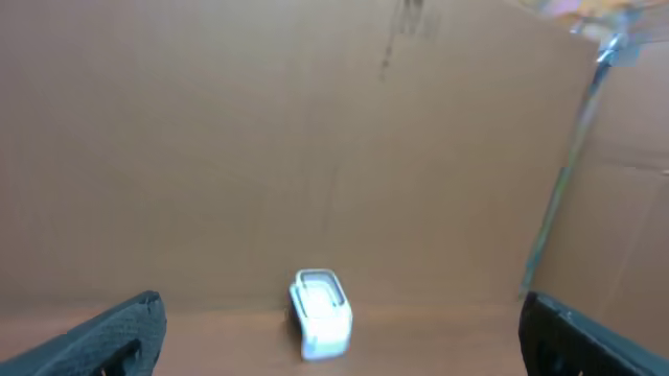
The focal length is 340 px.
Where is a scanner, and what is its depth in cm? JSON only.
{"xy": [321, 311], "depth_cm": 59.8}
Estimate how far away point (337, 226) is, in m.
0.735
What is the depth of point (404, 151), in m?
0.748
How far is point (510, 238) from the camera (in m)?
0.953
